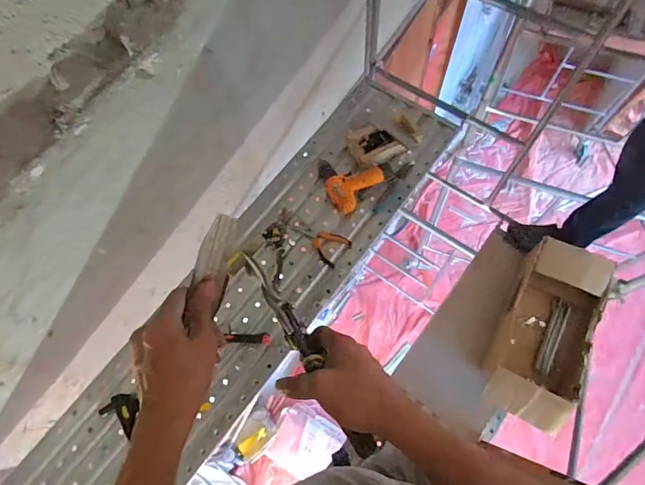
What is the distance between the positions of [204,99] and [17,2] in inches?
19.05

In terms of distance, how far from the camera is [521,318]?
1453 millimetres

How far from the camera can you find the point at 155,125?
966mm

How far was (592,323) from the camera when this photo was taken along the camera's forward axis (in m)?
1.400

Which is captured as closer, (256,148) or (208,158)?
(208,158)

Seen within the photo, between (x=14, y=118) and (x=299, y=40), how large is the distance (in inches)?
32.55

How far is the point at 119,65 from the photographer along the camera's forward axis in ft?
2.623

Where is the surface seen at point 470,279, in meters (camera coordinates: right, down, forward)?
(0.557, 0.141, 1.573)

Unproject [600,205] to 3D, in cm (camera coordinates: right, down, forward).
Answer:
(91.4, -12.1, 137.5)

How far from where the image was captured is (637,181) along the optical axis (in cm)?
124.8

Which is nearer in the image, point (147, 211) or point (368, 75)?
point (147, 211)

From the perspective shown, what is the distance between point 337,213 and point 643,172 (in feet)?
2.960

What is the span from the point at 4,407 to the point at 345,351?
1028mm

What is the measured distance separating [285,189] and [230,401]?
639 mm

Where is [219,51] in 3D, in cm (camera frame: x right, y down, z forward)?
(-25.8, -47.9, 104.9)

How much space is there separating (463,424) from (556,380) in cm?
34.6

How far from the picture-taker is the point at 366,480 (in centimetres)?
43.3

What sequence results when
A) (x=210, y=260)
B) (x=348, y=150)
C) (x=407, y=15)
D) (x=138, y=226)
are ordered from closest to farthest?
(x=210, y=260) → (x=138, y=226) → (x=348, y=150) → (x=407, y=15)

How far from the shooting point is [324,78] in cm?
154.1

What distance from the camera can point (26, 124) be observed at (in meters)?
0.747

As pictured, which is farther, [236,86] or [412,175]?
[412,175]

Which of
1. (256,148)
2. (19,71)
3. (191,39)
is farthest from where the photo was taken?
(256,148)

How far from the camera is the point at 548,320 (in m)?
1.439
